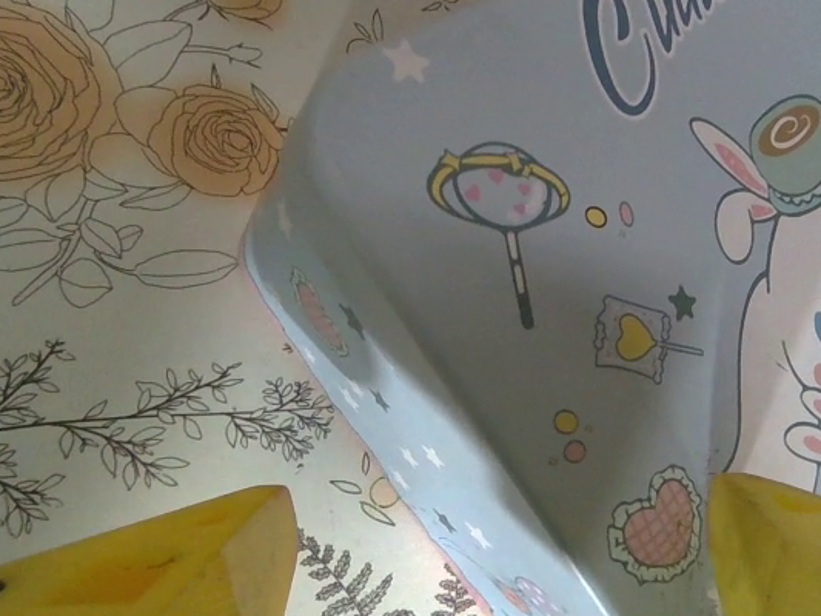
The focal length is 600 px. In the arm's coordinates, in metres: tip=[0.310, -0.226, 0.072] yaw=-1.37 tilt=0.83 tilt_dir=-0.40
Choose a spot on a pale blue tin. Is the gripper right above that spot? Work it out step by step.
Pale blue tin: pixel (498, 230)
Where the gripper would land: (499, 511)
Error right in the picture ≈ -0.008 m
Error up in the picture ≈ 0.040 m
Picture right, in the arm's axes = (cos(yaw), sin(yaw)) = (cos(-1.37), sin(-1.37)) = (0.199, -0.980)
Picture up, in the arm's axes = (-sin(yaw), cos(yaw)) = (0.980, 0.199)
Move = error right × picture right + error up × picture up = -0.008 × (0.199, -0.980) + 0.040 × (0.980, 0.199) = (0.038, 0.016) m
Goal = tip + move = (0.310, -0.226) + (0.038, 0.016) = (0.348, -0.210) m
Distance to move = √(0.038² + 0.016²) = 0.041 m
Lined up (within 0.02 m)? 0.041 ≥ 0.02, so no
